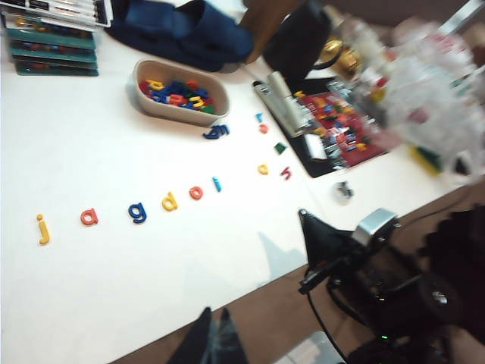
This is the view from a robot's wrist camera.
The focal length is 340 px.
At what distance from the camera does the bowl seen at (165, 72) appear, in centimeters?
about 68.5 centimeters

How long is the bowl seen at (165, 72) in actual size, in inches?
about 7.3 inches

